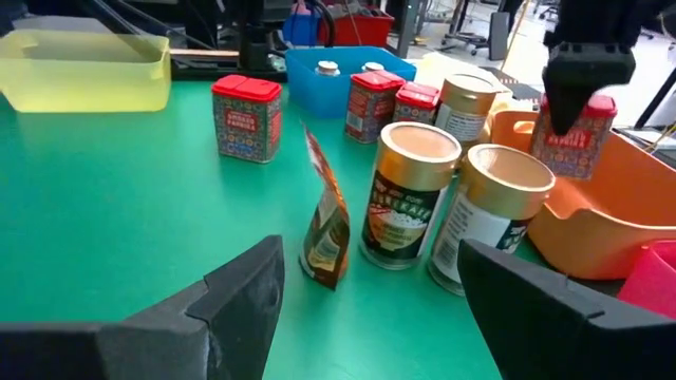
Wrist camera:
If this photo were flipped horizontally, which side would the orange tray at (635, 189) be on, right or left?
Left.
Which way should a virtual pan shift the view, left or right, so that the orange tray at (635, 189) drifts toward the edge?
Left.
